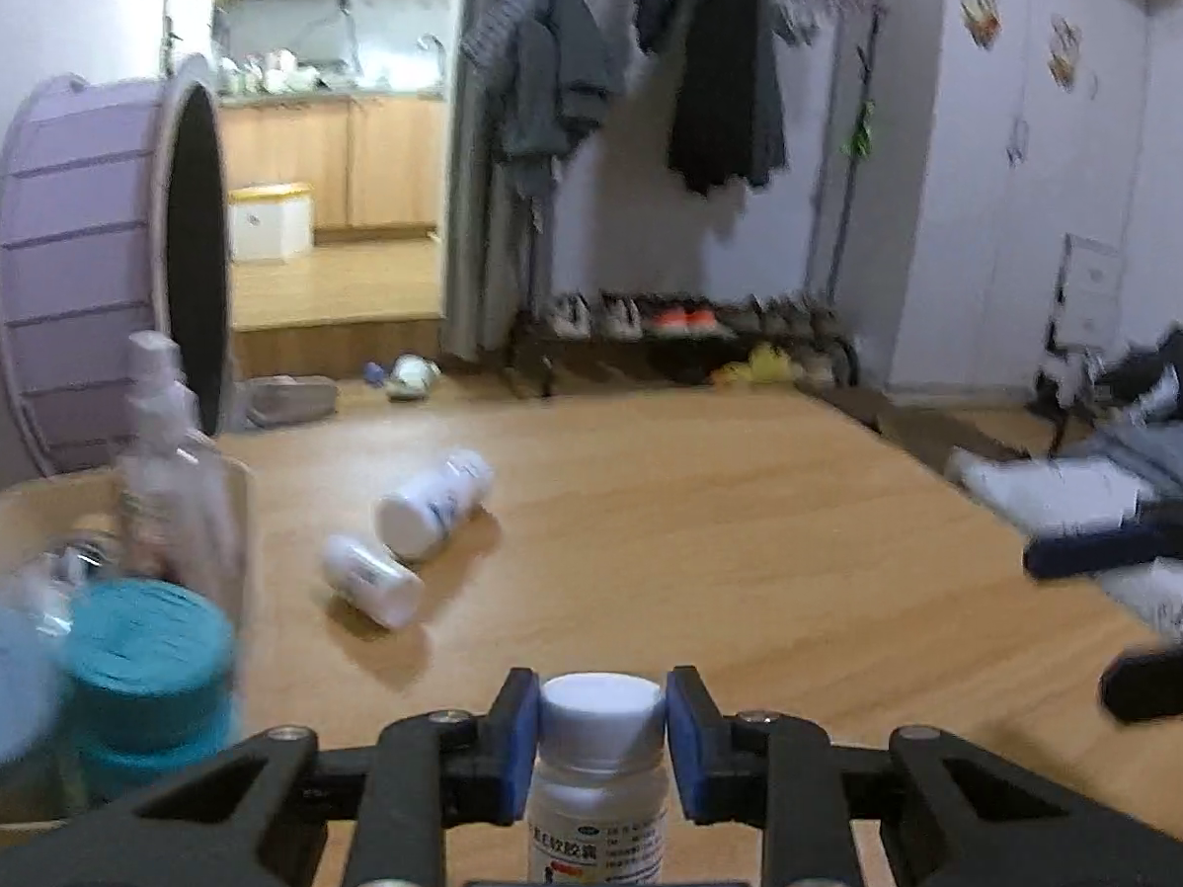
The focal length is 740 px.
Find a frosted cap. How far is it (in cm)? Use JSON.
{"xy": [598, 720], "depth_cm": 14.1}
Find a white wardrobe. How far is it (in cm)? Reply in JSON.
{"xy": [993, 163], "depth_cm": 188.5}
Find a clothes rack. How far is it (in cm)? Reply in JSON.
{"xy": [538, 283], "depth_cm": 198.3}
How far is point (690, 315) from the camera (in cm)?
209.6
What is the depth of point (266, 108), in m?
2.812
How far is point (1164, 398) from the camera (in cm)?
107.7
